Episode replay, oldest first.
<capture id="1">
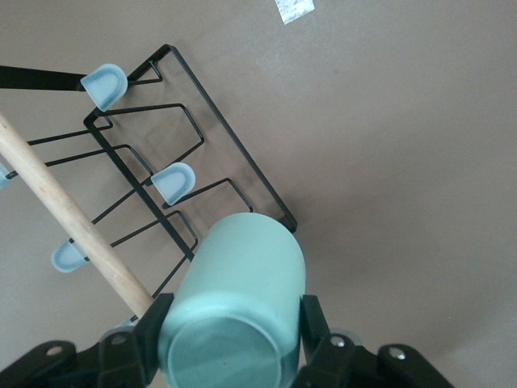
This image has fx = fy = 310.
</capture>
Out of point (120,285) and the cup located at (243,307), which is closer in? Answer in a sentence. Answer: Out of point (120,285) and the cup located at (243,307), closest to the camera is the cup located at (243,307).
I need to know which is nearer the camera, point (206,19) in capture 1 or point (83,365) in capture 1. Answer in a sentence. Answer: Measured from the camera, the closer of point (206,19) in capture 1 and point (83,365) in capture 1 is point (83,365) in capture 1.
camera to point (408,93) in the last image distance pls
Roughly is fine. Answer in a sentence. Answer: The distance between the camera and point (408,93) in the last image comes out to 28 cm.
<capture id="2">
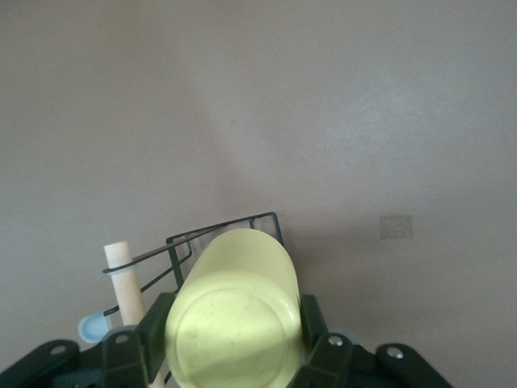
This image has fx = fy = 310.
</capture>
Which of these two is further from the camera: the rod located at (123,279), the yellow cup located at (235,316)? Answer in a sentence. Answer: Out of the rod located at (123,279) and the yellow cup located at (235,316), the one further from the camera is the rod.
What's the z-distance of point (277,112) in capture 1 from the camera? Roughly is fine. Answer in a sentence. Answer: Seen from the camera, point (277,112) in capture 1 lies at a depth of 31 cm.
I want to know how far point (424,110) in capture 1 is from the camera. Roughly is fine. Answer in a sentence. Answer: In camera coordinates, point (424,110) in capture 1 has a depth of 29 cm.
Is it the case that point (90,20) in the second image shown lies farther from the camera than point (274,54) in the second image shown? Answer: yes
